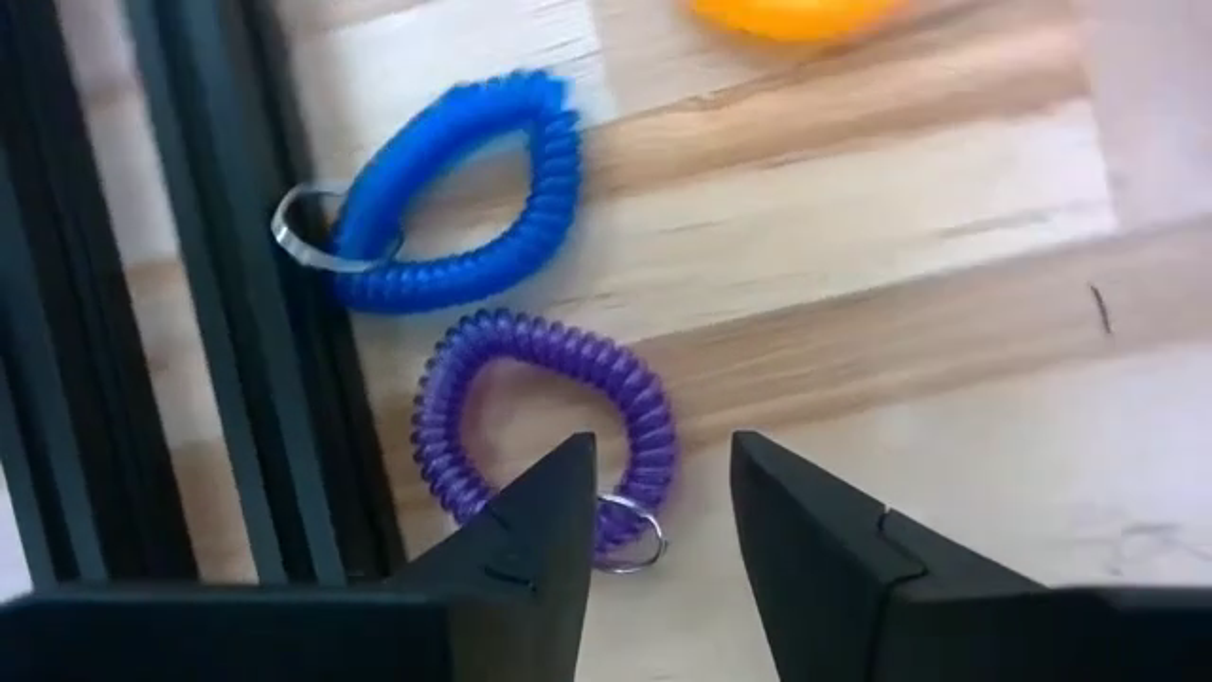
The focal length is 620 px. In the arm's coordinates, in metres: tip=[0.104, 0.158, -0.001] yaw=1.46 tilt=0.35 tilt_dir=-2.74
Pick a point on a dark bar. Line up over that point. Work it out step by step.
Dark bar: pixel (209, 44)
Spot straight below the gripper: (672, 442)
Error right in the picture ≈ -0.086 m
Error up in the picture ≈ 0.075 m
Picture right, in the arm's axes = (cos(yaw), sin(yaw)) = (cos(1.46), sin(1.46)) = (0.111, 0.994)
Picture up, in the arm's axes = (-sin(yaw), cos(yaw)) = (-0.994, 0.111)
Move = error right * picture right + error up * picture up = -0.086 * (0.111, 0.994) + 0.075 * (-0.994, 0.111) = (-0.084, -0.077) m
Target = tip + move = (0.104, 0.158) + (-0.084, -0.077) = (0.020, 0.081) m
Distance to move = sqrt((-0.084)^2 + (-0.077)^2) = 0.114 m
Lined up before the move (within 0.02 m)? 0.114 >= 0.02, so no
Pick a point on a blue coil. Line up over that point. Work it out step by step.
Blue coil: pixel (502, 105)
Spot straight below the gripper: (672, 442)
Error right in the picture ≈ -0.032 m
Error up in the picture ≈ 0.065 m
Picture right, in the arm's axes = (cos(yaw), sin(yaw)) = (cos(1.46), sin(1.46)) = (0.111, 0.994)
Picture up, in the arm's axes = (-sin(yaw), cos(yaw)) = (-0.994, 0.111)
Move = error right * picture right + error up * picture up = -0.032 * (0.111, 0.994) + 0.065 * (-0.994, 0.111) = (-0.068, -0.025) m
Target = tip + move = (0.104, 0.158) + (-0.068, -0.025) = (0.036, 0.133) m
Distance to move = sqrt((-0.068)^2 + (-0.025)^2) = 0.072 m
Lined up before the move (within 0.02 m)? 0.072 >= 0.02, so no
